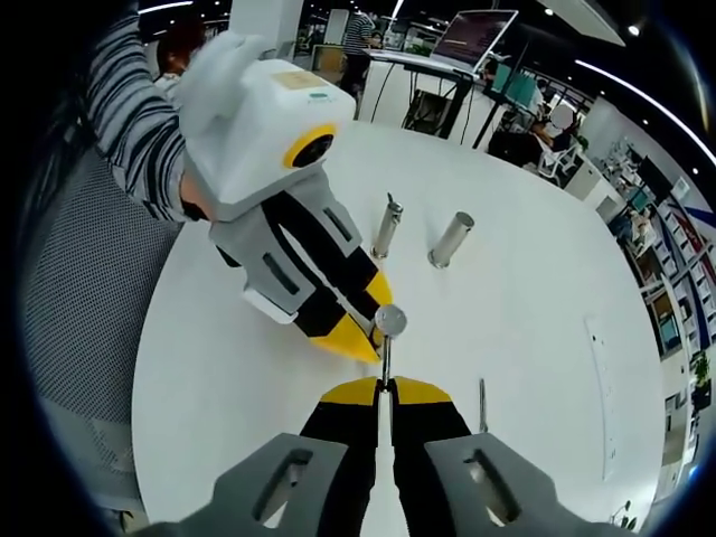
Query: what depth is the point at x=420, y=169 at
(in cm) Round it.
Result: Estimated at 36 centimeters.
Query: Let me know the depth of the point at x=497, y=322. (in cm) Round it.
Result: 23 centimeters or so.
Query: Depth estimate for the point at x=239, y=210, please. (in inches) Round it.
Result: Around 4 inches.
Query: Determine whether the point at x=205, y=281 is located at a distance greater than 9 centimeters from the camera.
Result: Yep
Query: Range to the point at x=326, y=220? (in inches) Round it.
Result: The depth is 6 inches.
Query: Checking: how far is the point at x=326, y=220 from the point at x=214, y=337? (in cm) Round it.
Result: About 14 centimeters, straight-line.
